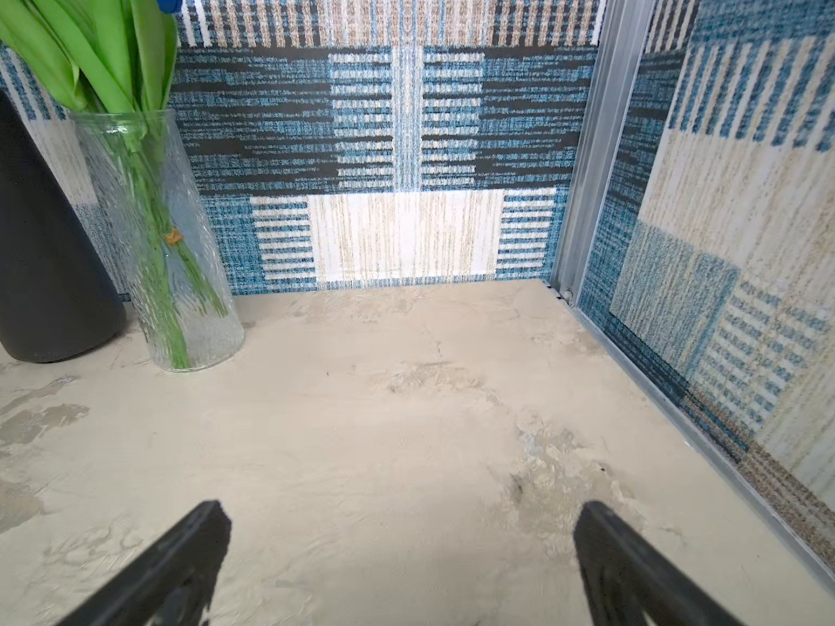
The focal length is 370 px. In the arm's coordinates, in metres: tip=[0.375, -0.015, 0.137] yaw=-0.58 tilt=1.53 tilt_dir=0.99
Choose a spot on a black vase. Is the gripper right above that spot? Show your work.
Black vase: pixel (1, 224)
Going straight down, the gripper lands: below the picture
Gap right in the picture ≈ -0.319 m
Gap up in the picture ≈ 0.237 m
Picture right, in the arm's axes = (cos(yaw), sin(yaw)) = (cos(-0.58), sin(-0.58)) = (0.836, -0.548)
Picture up, in the arm's axes = (-sin(yaw), cos(yaw)) = (0.548, 0.836)
Move = gap right × picture right + gap up × picture up = -0.319 × (0.836, -0.548) + 0.237 × (0.548, 0.836) = (-0.137, 0.373) m
New position = tip + move = (0.375, -0.015) + (-0.137, 0.373) = (0.238, 0.358) m
Length of the move = √((-0.137)² + 0.373²) = 0.397 m
Lined up (within 0.02 m)? 0.397 ≥ 0.02, so no
